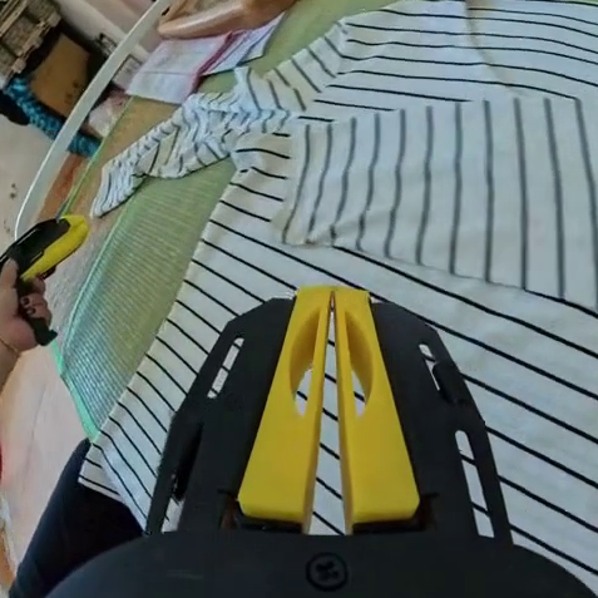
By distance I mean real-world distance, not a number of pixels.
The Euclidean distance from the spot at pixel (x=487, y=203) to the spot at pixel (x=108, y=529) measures 53.1 centimetres.
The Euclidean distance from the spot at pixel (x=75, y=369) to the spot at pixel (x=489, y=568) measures 59.0 centimetres.
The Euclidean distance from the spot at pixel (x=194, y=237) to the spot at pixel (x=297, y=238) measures 15.6 centimetres.
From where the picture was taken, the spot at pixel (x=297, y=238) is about 31.6 centimetres away.
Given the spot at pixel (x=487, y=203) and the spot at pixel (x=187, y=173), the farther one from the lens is the spot at pixel (x=187, y=173).
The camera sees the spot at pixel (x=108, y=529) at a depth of 34.8 centimetres.
